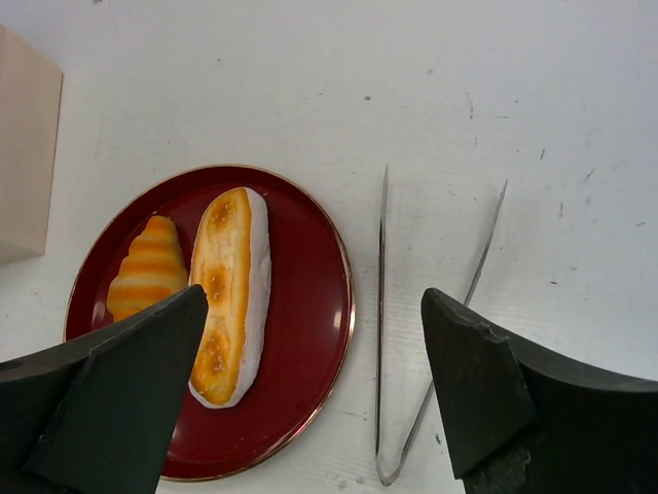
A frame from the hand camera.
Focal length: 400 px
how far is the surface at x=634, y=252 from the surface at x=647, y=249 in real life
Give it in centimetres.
1.0

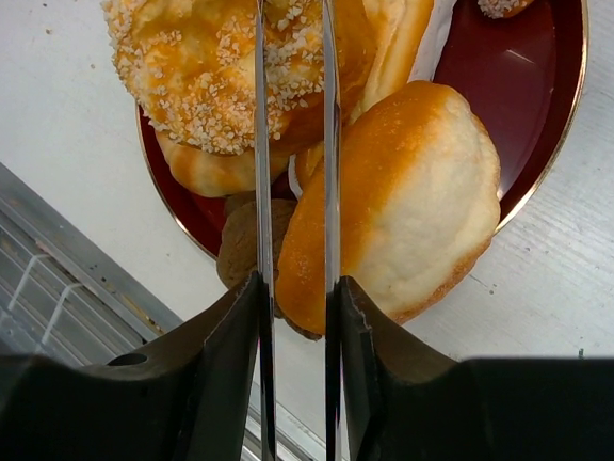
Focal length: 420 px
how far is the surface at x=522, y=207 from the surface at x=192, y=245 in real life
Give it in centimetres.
24.3

